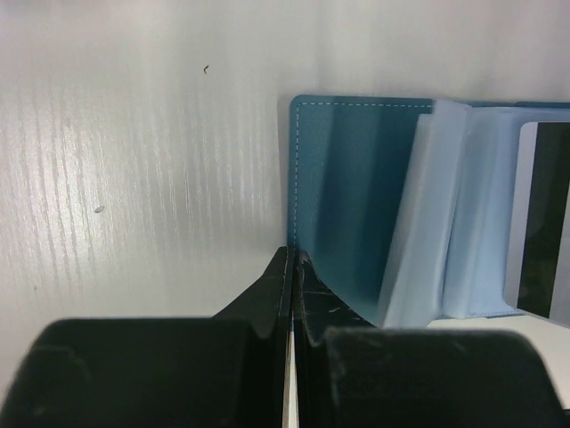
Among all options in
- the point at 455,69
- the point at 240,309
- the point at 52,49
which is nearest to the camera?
the point at 240,309

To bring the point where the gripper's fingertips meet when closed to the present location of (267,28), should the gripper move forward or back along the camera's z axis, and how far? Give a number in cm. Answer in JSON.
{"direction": "back", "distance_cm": 2.0}

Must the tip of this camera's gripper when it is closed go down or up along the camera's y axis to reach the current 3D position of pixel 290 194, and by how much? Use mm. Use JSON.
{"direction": "up", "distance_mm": 27}

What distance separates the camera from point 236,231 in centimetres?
14.7

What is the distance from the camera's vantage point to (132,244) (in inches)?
5.55

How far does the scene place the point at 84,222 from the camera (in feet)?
0.446

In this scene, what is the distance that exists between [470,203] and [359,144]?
56 millimetres

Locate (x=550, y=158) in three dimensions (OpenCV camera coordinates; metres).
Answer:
(0.102, -0.022, 0.134)

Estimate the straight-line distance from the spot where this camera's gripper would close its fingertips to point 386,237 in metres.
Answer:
0.044

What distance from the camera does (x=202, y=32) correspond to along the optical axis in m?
0.126

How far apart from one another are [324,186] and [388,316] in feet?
0.218

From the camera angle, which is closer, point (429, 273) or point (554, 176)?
point (554, 176)

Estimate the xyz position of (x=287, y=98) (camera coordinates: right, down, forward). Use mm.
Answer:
(-1, -46, 137)

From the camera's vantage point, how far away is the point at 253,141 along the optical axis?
0.455 ft

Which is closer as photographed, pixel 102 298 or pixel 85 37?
pixel 85 37

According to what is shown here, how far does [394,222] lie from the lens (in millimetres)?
156

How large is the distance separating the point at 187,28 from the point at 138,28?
0.017 metres

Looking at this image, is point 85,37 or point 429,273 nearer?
point 85,37

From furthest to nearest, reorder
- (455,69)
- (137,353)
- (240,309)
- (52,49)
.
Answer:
(455,69) > (52,49) > (240,309) > (137,353)

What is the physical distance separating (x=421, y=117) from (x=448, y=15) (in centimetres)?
4.1

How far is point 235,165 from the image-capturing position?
0.459 feet

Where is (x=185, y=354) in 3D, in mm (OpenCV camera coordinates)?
(-10, 13, 32)

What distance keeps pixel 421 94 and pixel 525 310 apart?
0.103 meters

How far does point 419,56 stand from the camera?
141 millimetres

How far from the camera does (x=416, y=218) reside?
149 mm

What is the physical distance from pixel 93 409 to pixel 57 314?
0.141m

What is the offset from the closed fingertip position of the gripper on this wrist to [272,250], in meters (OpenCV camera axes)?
(-0.008, -0.004, 0.002)
